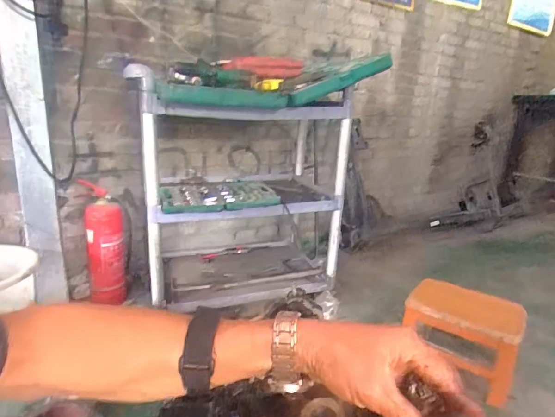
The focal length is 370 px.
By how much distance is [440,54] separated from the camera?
88.92 inches

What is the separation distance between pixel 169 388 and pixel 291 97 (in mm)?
956

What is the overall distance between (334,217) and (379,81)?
1051mm

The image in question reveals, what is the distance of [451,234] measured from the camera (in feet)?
7.010

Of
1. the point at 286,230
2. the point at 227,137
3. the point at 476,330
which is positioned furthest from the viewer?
the point at 286,230

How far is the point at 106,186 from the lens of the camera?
1414mm

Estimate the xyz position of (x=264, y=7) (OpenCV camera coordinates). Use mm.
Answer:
(-58, -878, 1608)

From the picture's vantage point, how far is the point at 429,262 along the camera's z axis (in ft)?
6.389

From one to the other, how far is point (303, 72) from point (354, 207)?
804mm

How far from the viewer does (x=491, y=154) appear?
2.548m

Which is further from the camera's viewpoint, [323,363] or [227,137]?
[227,137]

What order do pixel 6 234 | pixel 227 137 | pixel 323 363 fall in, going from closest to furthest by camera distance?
pixel 323 363, pixel 6 234, pixel 227 137

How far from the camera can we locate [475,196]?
101.89 inches

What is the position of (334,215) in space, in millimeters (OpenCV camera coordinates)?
(211, 27, 1374)

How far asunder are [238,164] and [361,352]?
149.4 centimetres

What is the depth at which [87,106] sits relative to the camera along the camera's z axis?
1.413 m

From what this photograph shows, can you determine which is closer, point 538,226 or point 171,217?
point 171,217

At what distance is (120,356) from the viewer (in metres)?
0.293

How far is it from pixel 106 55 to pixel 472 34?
2.229 metres

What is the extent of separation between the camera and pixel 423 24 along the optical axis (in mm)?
2114

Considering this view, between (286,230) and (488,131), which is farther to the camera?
(488,131)

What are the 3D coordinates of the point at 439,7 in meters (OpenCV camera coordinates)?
(0.929, -1.152, 2.115)

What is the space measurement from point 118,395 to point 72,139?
48.12 inches
